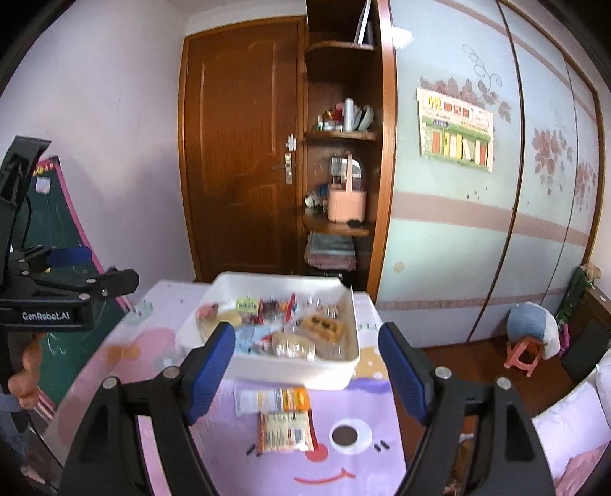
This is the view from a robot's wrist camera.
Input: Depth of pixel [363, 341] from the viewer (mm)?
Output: 474
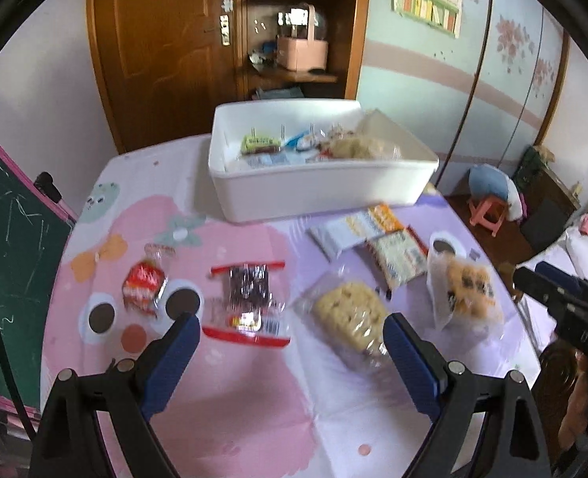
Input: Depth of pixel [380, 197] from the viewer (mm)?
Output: 329
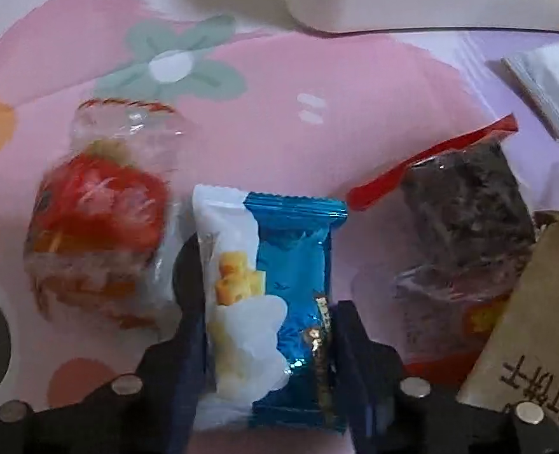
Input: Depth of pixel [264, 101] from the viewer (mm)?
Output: 162
